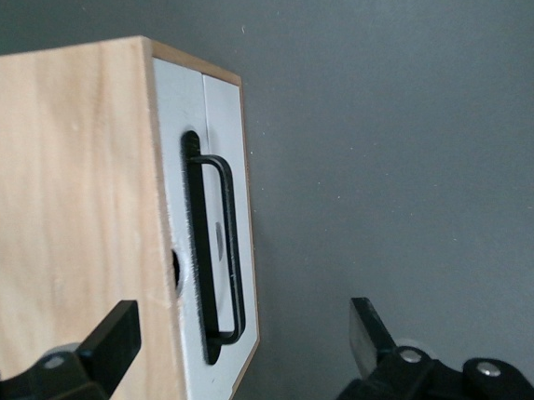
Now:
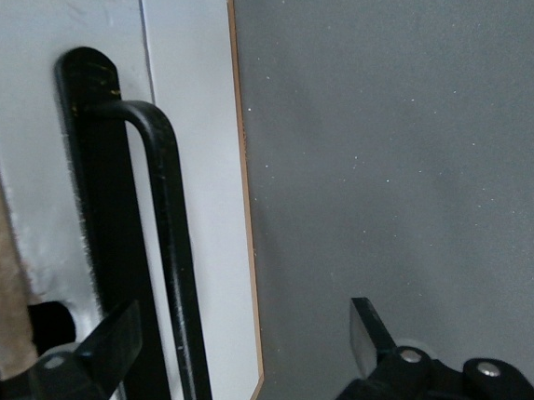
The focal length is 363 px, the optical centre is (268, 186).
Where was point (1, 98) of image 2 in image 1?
[167, 156]
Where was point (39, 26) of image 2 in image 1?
[176, 124]
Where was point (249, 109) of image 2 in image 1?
[251, 152]
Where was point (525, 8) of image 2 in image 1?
[408, 100]
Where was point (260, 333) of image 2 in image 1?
[257, 306]
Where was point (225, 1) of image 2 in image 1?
[238, 88]
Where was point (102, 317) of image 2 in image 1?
[192, 261]
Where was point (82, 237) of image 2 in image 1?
[186, 220]
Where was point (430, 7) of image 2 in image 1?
[358, 97]
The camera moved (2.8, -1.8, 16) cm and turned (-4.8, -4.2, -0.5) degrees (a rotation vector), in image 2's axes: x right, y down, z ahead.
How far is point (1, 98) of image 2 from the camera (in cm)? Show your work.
Match in image 1: (167, 156)
Lens distortion: small
Without the rotation = (167, 156) rotated by (4.8, 4.2, 0.5) degrees = (195, 125)
Shift in x = 195 - 1 = 194 px
Pixels from centre = 195 - 268 = -73 px
Depth = (focal length * move right - pixels from centre * move ahead) / shift = (363 * 2.8 - (-73) * 16) / 194 = (1016.4 - (-1168)) / 194 = 2184.4 / 194 = 11.3 cm
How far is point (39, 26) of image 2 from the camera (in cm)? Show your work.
Match in image 1: (176, 124)
Lens distortion: small
Without the rotation = (176, 124) rotated by (4.8, 4.2, 0.5) degrees = (203, 93)
Shift in x = 203 - 39 = 164 px
Pixels from centre = 203 - 268 = -65 px
Depth = (focal length * move right - pixels from centre * move ahead) / shift = (363 * 2.8 - (-65) * 16) / 164 = (1016.4 - (-1040)) / 164 = 2056.4 / 164 = 12.5 cm
